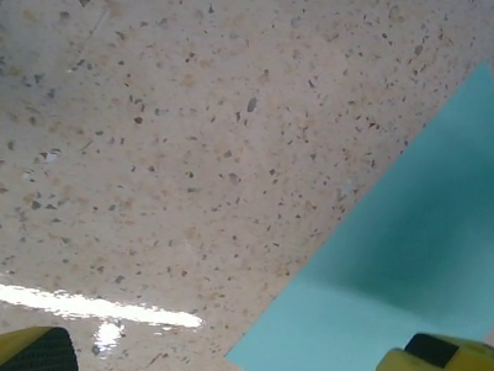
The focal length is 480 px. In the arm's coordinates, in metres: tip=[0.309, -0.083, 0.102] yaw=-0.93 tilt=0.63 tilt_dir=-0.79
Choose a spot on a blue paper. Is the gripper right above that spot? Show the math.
Blue paper: pixel (440, 247)
Spot straight below the gripper: (146, 191)
Offset right in the image: about 0.161 m
Offset up in the image: about -0.075 m
Image right, in the arm's axes = (cos(yaw), sin(yaw)) = (cos(-0.93), sin(-0.93)) = (0.598, -0.802)
Image up, in the arm's axes = (-sin(yaw), cos(yaw)) = (0.802, 0.598)
Move = offset right * image right + offset up * image up = 0.161 * (0.598, -0.802) + (-0.075) * (0.802, 0.598) = (0.036, -0.174) m
Goal = tip + move = (0.309, -0.083) + (0.036, -0.174) = (0.345, -0.257) m
Distance to move = sqrt(0.036^2 + (-0.174)^2) = 0.178 m
Lined up (within 0.02 m)? 0.178 >= 0.02, so no
